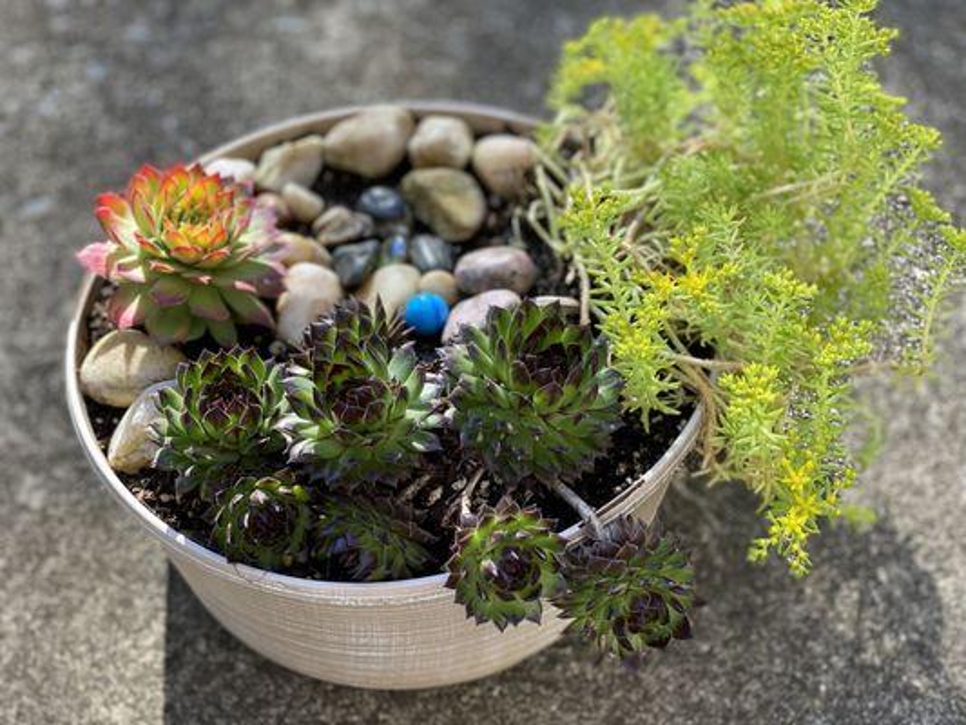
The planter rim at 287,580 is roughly 283 mm across.
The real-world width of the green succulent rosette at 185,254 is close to 95 mm.
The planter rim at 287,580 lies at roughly 792 mm from the camera.
